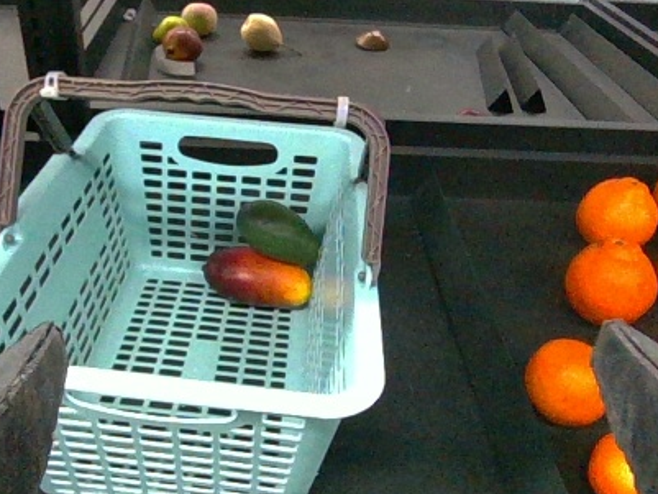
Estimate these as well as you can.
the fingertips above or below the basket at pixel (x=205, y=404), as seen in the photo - above
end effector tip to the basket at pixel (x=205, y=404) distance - 0.30 m
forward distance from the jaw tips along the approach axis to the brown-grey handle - 0.39 m
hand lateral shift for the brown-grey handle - 0.16 m to the left
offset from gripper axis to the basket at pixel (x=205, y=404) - 0.04 m to the left, 0.22 m down
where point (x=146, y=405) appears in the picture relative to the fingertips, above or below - below
